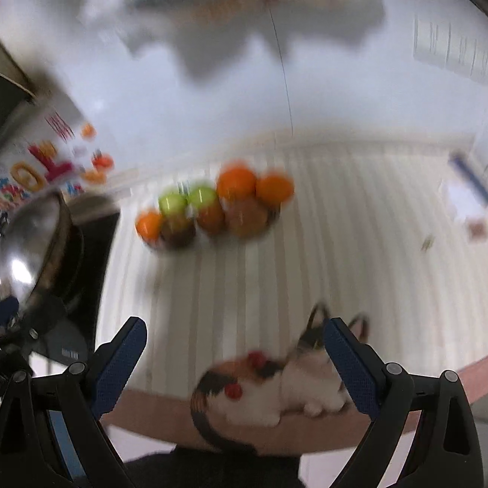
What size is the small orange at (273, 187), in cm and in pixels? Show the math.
Physical size ≈ 5.3 cm
Edges: (264, 176), (285, 202)
Apparent size = √((285 - 264)² + (202 - 176)²) = 33 px
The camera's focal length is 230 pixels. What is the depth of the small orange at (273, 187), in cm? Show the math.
Depth = focal length × physical size / apparent size = 230 × 5.3 / 33 = 36.9 cm
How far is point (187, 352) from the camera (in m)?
0.341
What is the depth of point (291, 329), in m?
0.318
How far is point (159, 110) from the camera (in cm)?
36.3
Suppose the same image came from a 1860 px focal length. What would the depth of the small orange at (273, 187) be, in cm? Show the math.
Depth = focal length × physical size / apparent size = 1860 × 5.3 / 33 = 298.7 cm
